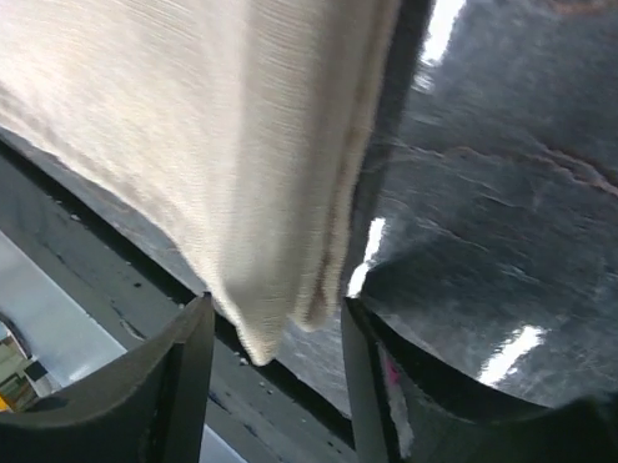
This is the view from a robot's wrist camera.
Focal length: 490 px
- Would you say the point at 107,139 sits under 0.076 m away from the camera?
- Nope.
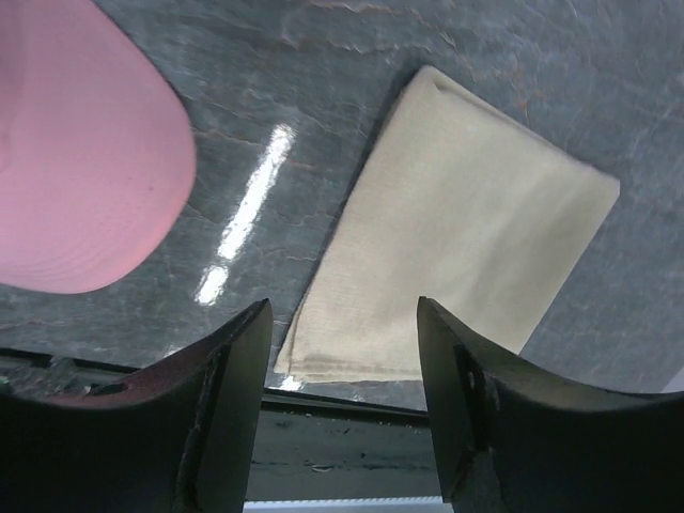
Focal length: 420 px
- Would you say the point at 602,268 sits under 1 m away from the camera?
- Yep.
